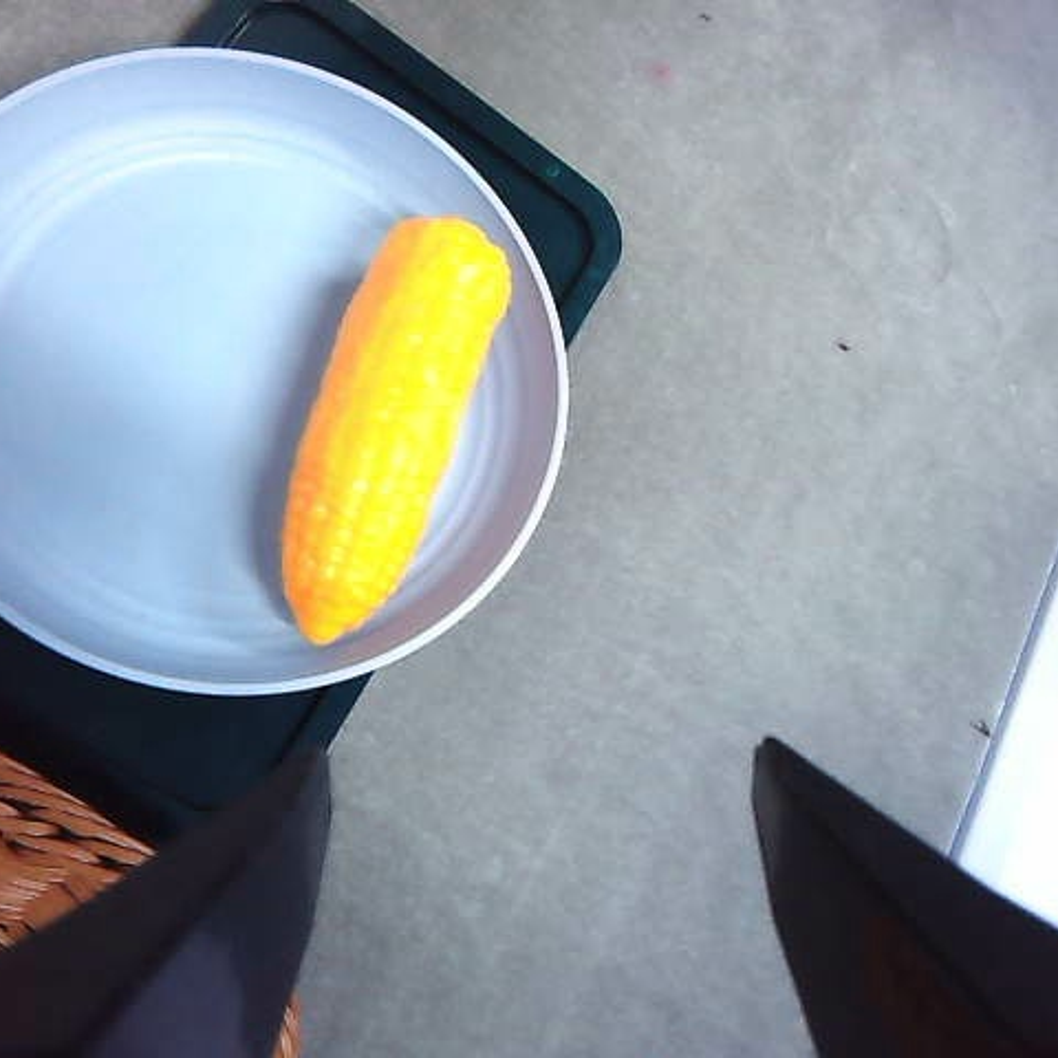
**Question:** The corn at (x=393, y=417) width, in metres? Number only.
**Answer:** 0.044

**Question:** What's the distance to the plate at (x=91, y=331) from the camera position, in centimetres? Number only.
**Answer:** 31.8

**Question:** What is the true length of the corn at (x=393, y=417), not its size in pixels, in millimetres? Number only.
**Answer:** 137

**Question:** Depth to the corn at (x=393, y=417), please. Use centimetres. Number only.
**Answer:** 29.6

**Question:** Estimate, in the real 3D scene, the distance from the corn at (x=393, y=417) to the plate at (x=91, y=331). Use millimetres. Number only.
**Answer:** 105

